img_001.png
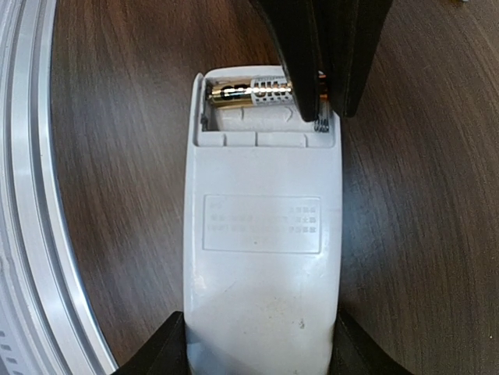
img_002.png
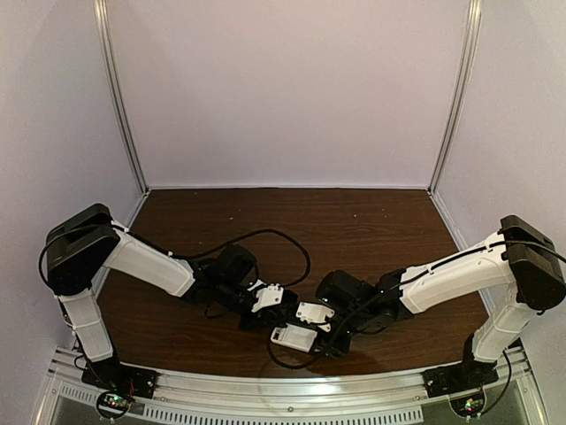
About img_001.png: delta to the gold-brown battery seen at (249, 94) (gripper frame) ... 0.3 centimetres left / 8.0 centimetres up / 3.4 centimetres forward
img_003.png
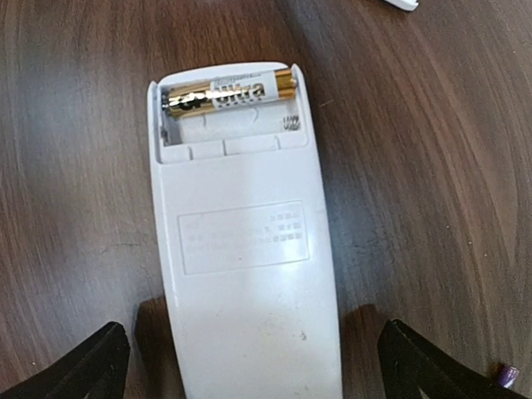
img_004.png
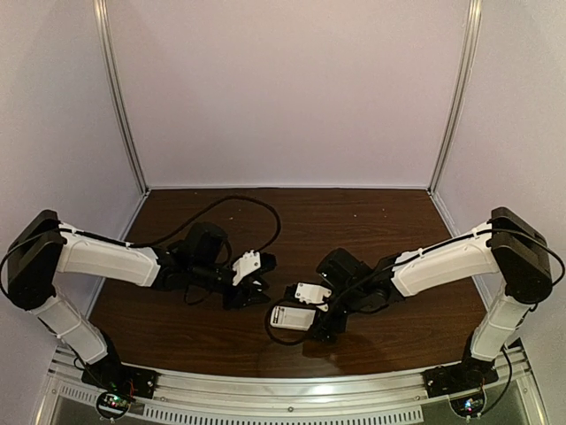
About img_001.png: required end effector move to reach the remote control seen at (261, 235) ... 0.1 centimetres right / 3.9 centimetres up / 0.8 centimetres forward
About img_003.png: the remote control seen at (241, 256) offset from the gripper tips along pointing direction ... 0.9 centimetres
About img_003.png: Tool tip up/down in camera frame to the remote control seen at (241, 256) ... up
